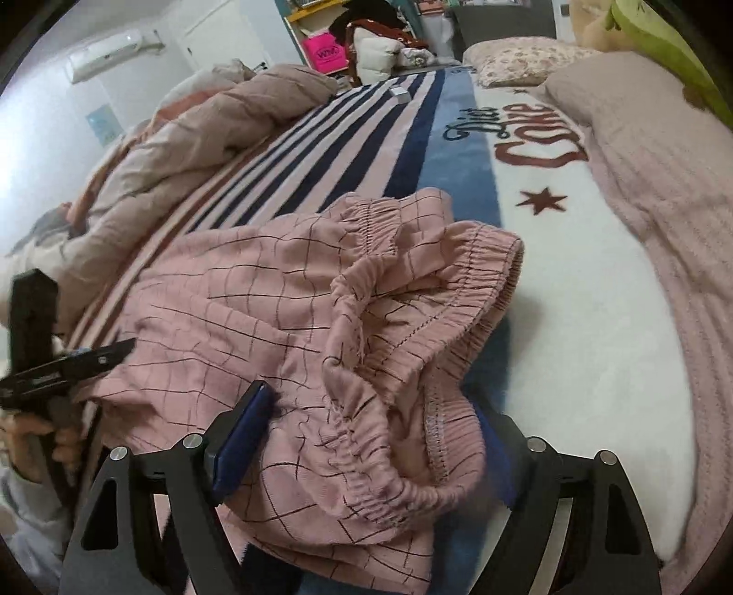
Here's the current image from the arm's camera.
[request] What's the range from the camera to the surface at (382, 514) (inches)? Answer in JSON.
[reply] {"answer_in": 2.5}
[request] How far apart are the surface at (284, 203) and the surface at (560, 413) in real space, point to point (inches)? Answer in JSON.
[reply] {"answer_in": 12.6}
[request] Please determine how far apart the surface at (366, 399) and the surface at (382, 514) are. Measure in inches. Answer in JSON.
[reply] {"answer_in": 1.4}
[request] Quick one: depth of the surface at (527, 260) (inches)? Answer in JSON.
[reply] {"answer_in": 5.5}
[request] Which one is closer to the lens, the surface at (180, 340) or the surface at (284, 203), in this image? Answer in JSON.
[reply] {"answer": "surface at (180, 340)"}
